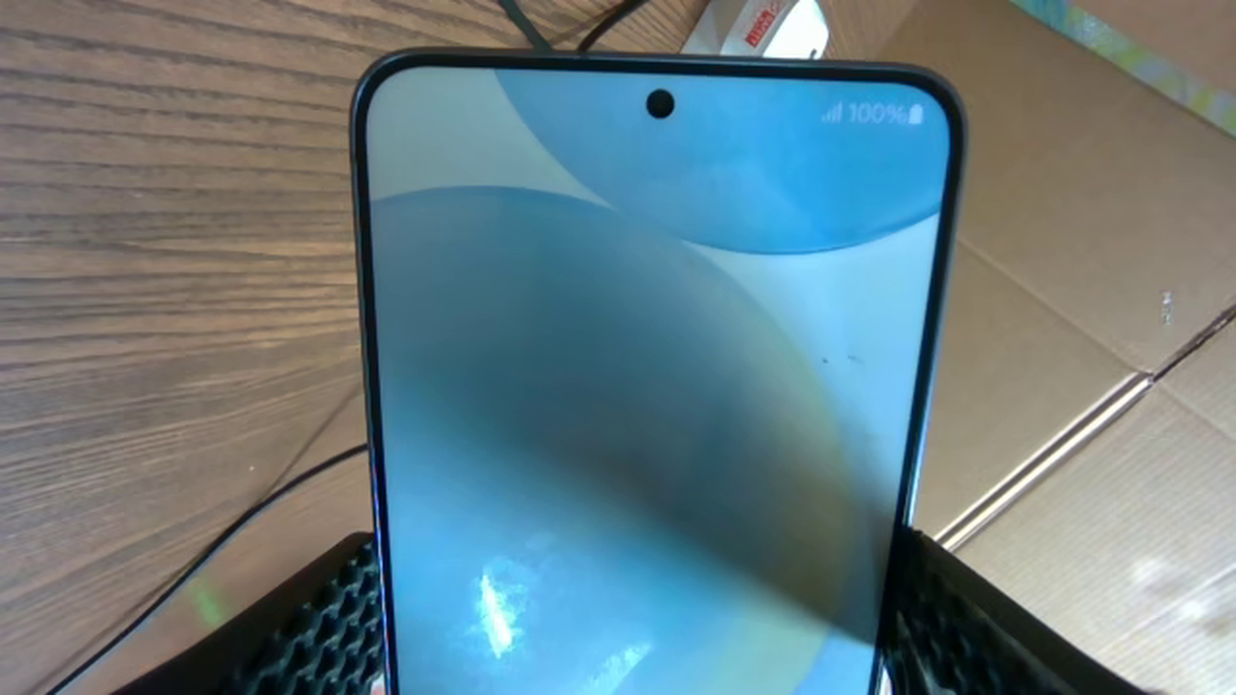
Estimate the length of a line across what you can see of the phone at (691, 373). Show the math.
True span ≈ 7.4 cm
Endpoints: (365, 373), (931, 373)
Span in pixels = 931 - 365 = 566 px
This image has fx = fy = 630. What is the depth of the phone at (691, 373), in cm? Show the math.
Depth = focal length · true span / span in pixels = 630 · 7.4 / 566 = 8.2 cm
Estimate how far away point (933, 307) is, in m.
0.079
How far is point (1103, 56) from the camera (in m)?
0.631
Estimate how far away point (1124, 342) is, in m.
0.668
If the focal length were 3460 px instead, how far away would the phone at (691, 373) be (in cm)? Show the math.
Depth = focal length · true span / span in pixels = 3460 · 7.4 / 566 = 45.2 cm
